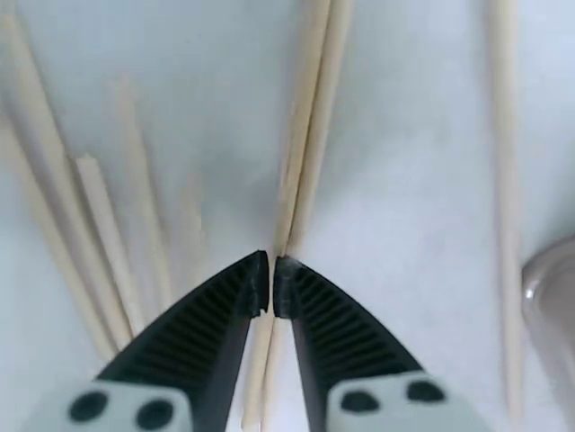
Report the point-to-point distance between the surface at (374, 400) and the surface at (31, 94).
12.4 cm
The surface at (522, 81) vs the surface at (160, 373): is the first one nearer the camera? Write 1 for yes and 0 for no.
0
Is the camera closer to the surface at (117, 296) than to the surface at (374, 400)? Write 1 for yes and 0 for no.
0
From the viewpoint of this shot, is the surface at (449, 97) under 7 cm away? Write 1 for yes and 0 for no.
0
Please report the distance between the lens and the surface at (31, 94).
12.2 cm
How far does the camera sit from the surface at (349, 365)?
8.7 cm
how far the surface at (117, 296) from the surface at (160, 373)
7.9 cm
